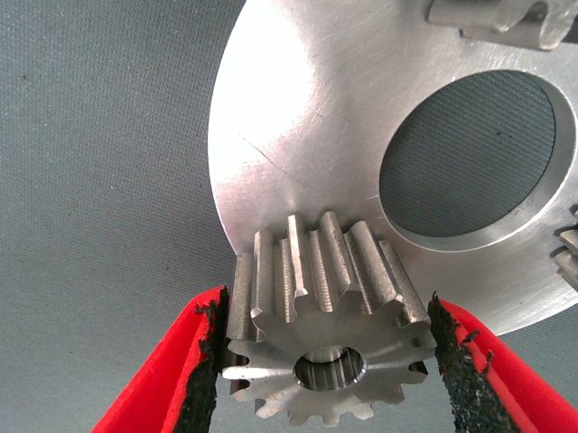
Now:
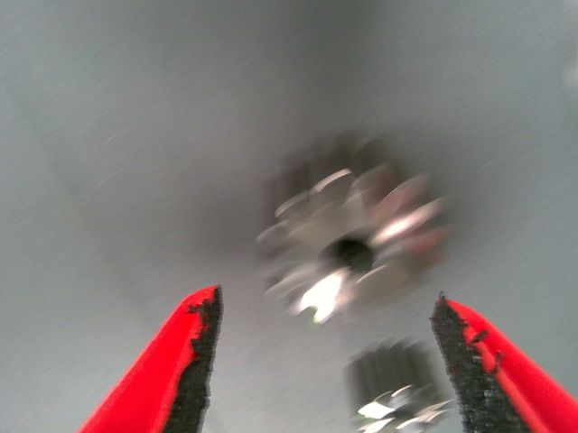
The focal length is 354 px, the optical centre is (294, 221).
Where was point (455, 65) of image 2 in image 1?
[142, 261]
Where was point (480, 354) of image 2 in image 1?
on the gripper
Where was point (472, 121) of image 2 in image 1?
[183, 296]
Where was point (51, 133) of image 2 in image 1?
out of view
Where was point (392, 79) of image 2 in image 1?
[92, 274]
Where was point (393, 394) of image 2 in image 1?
out of view
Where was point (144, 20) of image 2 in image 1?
out of view
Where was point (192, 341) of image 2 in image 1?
on the gripper
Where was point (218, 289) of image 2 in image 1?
on the gripper
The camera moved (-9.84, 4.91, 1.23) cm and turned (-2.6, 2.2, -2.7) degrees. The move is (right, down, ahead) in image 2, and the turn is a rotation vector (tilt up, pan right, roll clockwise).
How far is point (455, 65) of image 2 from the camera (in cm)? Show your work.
Same point in image 1: (142, 261)
Lens distortion: small
Without the rotation = (142, 261) rotated by (2.6, -2.2, 2.7) degrees = (125, 238)
Shift in x = 125 − 455 = -330 px
Pixels from centre = 125 − 294 = -169 px
Depth = (focal length × move right − pixels from centre × move ahead) ÷ shift = (354 × (-9.84) − (-169) × 1.23) ÷ (-330) = (-3483.36 − (-207.87)) ÷ (-330) = -3275.49 ÷ (-330) = 9.9 cm
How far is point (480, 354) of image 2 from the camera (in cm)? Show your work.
Same point in image 1: it moves with the camera, so can't triangulate
Estimated depth ≈ 7.2 cm
